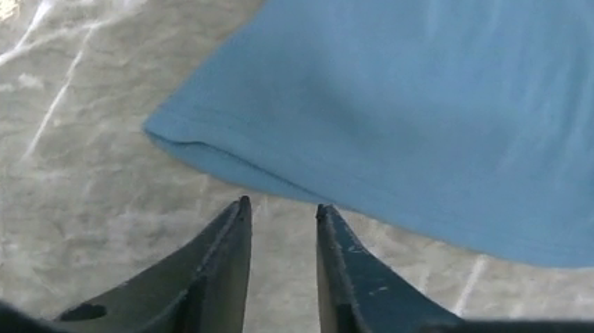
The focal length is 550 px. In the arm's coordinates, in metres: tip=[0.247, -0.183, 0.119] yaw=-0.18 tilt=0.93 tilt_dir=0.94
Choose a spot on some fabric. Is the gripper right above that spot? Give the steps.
Fabric: pixel (428, 78)
Where the gripper would land: (170, 173)
Error right in the image ≈ 0.129 m
Error up in the image ≈ 0.046 m
Image right, in the arm's axes = (cos(yaw), sin(yaw)) = (cos(-0.18), sin(-0.18)) = (0.984, -0.179)
Image up, in the arm's axes = (-sin(yaw), cos(yaw)) = (0.179, 0.984)
Move = error right * image right + error up * image up = 0.129 * (0.984, -0.179) + 0.046 * (0.179, 0.984) = (0.135, 0.022) m
Goal = tip + move = (0.247, -0.183) + (0.135, 0.022) = (0.382, -0.161) m
Distance to move = sqrt(0.135^2 + 0.022^2) = 0.137 m
Lined up (within 0.02 m)? 0.137 >= 0.02, so no
